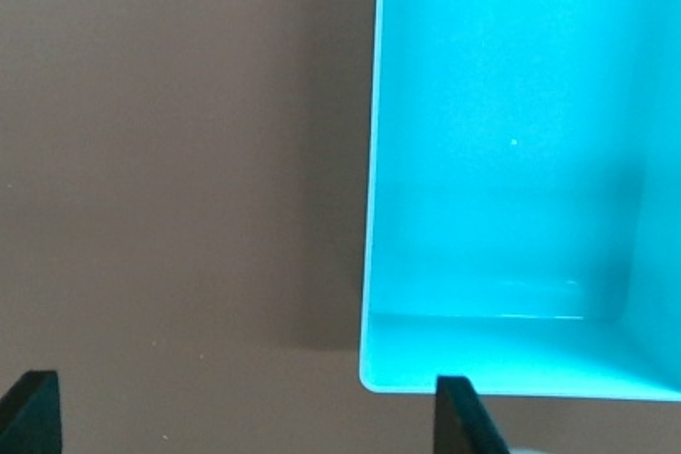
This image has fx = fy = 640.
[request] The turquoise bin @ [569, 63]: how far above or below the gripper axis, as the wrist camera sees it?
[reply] 9.2 cm up
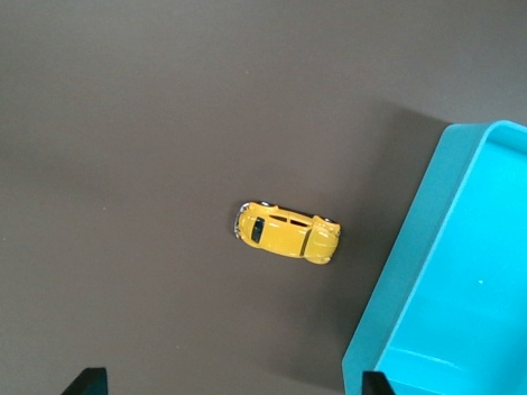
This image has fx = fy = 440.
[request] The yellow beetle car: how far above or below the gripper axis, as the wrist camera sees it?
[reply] 2.4 cm up
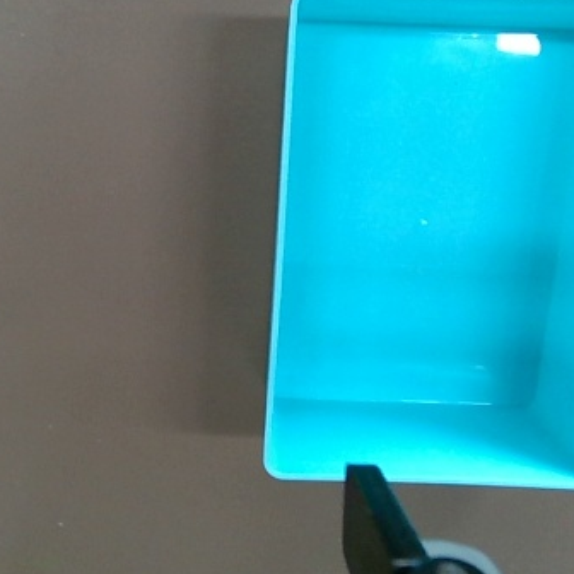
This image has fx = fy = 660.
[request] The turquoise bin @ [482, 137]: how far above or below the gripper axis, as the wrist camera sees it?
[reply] 9.6 cm up
